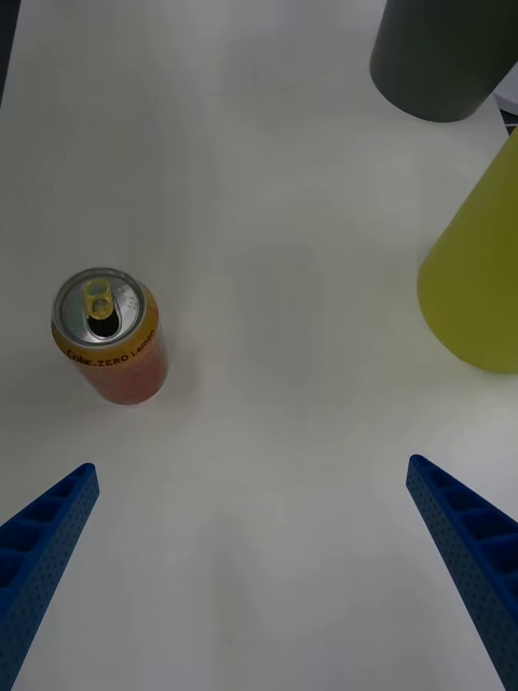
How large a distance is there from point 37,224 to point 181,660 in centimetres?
38.7

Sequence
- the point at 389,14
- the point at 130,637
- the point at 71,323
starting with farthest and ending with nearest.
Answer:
the point at 389,14 > the point at 130,637 > the point at 71,323

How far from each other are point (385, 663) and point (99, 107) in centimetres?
59.0

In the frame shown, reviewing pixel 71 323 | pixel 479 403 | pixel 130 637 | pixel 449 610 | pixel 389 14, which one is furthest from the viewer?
pixel 389 14

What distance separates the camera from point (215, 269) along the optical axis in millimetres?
413

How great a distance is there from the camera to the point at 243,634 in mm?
305

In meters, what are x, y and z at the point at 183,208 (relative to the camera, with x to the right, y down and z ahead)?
(-0.072, -0.143, 0.433)

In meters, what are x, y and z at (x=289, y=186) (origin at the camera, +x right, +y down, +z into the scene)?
(0.039, -0.180, 0.468)

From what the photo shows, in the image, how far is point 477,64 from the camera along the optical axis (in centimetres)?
46.1

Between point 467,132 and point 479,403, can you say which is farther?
point 467,132

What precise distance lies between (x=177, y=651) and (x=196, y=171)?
0.434 meters

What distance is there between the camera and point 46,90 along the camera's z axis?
0.464 metres

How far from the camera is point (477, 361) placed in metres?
0.402

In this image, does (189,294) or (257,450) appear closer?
(257,450)

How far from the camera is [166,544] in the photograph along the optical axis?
1.045 ft

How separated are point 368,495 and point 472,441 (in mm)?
114

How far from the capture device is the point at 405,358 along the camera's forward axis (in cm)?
40.8

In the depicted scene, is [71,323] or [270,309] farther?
[270,309]

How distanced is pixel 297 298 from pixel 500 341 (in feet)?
0.602

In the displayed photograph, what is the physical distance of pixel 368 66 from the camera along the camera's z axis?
56.5cm

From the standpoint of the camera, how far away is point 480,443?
38.5 cm

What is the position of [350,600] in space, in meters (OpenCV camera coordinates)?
(0.074, 0.195, 0.324)

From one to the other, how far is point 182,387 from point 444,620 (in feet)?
0.914
